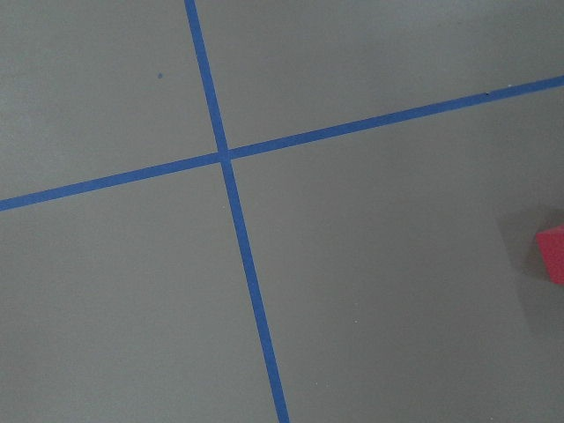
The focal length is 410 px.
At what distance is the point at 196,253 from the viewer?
15.38 inches

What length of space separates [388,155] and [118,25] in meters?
0.294

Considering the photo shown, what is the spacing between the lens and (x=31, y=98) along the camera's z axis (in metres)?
0.395

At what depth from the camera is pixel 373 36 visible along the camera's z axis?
0.408m

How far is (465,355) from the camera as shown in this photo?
1.286 feet

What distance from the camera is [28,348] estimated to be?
38.1 cm

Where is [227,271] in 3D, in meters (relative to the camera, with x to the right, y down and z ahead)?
(-0.052, 0.056, 0.390)

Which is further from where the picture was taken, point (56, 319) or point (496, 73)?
point (496, 73)

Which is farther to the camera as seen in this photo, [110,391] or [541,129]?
[541,129]

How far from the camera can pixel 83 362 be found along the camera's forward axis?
0.382 meters

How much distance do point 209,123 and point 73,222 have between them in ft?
0.524

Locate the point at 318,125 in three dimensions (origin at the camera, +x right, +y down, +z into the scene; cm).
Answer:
(3.6, -8.6, 40.1)

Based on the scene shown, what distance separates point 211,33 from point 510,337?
1.368 ft

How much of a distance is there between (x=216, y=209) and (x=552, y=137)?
34.1 cm

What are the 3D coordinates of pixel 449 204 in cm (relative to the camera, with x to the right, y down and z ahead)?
(16.4, -0.9, 40.0)

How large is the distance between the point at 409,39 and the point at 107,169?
1.060 ft

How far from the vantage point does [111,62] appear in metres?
0.399

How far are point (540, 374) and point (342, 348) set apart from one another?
194 mm

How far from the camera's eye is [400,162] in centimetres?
40.1

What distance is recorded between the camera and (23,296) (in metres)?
0.384
